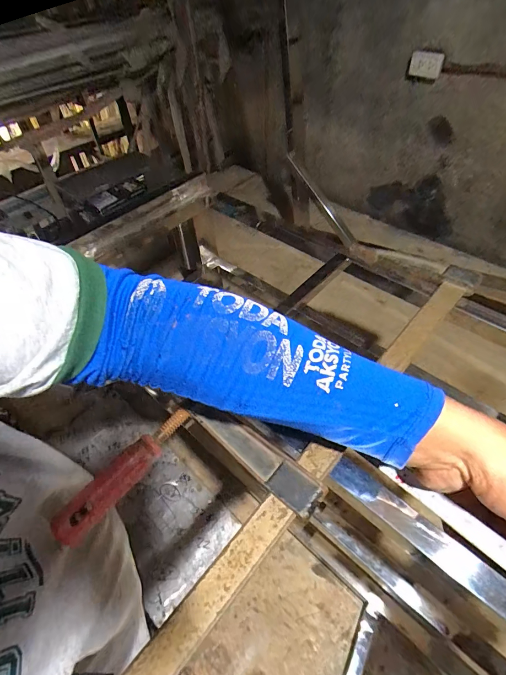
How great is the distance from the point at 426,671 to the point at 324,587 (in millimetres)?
161

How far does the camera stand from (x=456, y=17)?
3.992ft

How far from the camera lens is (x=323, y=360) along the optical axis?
252 millimetres

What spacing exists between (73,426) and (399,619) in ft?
2.204

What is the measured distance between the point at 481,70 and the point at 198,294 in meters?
1.722

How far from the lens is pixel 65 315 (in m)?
0.211

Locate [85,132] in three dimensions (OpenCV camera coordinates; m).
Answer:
(-0.795, -0.973, 1.609)

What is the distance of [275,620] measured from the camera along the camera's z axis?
0.528 m

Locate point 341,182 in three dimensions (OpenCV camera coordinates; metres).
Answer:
(0.465, -0.816, 1.785)

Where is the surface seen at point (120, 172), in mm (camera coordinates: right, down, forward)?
(-390, -484, 1000)

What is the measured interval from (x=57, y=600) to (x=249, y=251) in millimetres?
975

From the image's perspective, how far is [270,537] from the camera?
270mm

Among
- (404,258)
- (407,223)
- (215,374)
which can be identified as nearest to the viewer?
(215,374)

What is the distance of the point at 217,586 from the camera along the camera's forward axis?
0.252 m

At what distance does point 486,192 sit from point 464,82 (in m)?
0.437

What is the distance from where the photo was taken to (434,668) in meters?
0.474

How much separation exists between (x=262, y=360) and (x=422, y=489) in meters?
0.186

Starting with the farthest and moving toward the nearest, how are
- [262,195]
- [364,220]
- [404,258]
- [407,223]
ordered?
[407,223] → [262,195] → [364,220] → [404,258]

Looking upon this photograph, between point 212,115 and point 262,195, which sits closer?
point 262,195

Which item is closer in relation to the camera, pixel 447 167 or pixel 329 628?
pixel 329 628

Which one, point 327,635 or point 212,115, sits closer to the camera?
point 327,635

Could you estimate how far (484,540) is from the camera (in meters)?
0.265

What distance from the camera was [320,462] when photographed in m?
0.306
